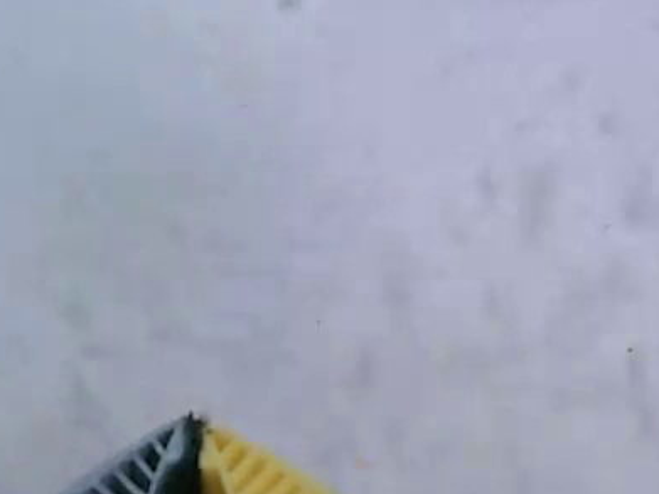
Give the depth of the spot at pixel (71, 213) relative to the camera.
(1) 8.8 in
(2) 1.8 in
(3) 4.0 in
(1)
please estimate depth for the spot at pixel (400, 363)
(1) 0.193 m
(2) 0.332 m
(1)
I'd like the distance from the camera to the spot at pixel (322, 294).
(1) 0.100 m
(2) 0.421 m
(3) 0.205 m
(3)
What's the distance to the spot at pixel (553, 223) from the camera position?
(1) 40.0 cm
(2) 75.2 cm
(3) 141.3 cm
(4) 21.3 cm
(4)
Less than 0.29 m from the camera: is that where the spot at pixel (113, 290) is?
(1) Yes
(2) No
(1)
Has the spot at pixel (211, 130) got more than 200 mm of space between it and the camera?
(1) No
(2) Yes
(2)
